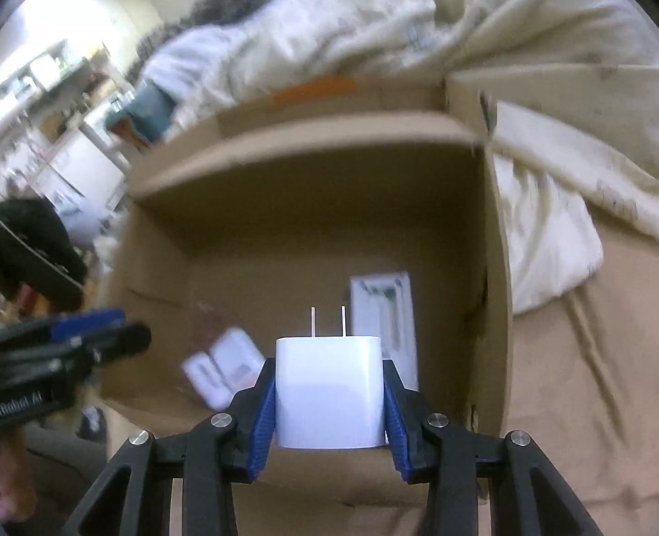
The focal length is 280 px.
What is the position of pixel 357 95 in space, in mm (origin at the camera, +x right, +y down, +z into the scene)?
(31, -198, 278)

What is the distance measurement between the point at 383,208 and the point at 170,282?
215 mm

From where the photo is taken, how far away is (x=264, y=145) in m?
0.184

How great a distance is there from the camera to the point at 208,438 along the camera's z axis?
0.203 feet

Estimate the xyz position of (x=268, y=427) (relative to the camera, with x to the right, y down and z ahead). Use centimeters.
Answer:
(-2.0, 5.2, 8.1)

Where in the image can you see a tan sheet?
[585,368]

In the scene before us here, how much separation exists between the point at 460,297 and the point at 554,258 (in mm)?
90

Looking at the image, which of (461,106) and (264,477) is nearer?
(264,477)

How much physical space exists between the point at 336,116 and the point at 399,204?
165mm

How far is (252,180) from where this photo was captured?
0.189m

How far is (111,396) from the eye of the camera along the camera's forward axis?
168mm

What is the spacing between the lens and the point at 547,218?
0.617 ft

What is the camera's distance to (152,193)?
198 millimetres

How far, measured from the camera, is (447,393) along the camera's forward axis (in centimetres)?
17.8

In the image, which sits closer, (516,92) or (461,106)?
(461,106)

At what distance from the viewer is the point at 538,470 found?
0.141 feet

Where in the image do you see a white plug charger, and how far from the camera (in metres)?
(329, 391), 0.093 metres

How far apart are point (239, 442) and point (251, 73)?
41.7 centimetres

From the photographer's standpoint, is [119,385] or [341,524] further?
[119,385]
